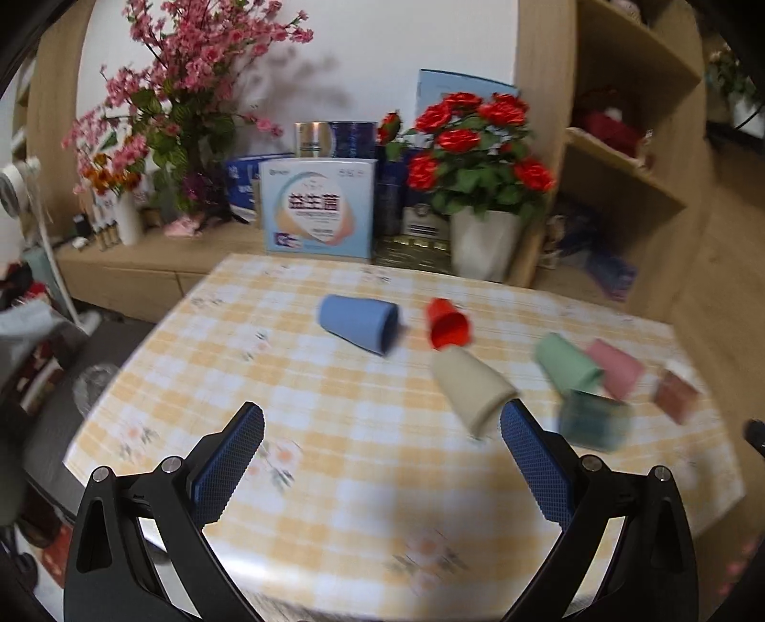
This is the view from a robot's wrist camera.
**Question:** will need to grip the blue cup near <367, 322>, how wide is it
Measure in centimeters. A rough figure will do. Just the number.
**Answer:** 6

**Question:** Report the longest visible dimension of the blue cup near <367, 322>. Measure in centimeters. A rough figure will do. Just the number.
**Answer:** 12

**Question:** Estimate the true distance between the beige cup near <476, 389> and the green cup near <567, 366>. Measure in centimeters. A rough figure will do. Just the number.
**Answer:** 16

**Question:** what is distance between the pink cup near <622, 370> and the red cup near <450, 327>
Measure in centimeters. A rough figure will do. Just the number.
**Answer:** 29

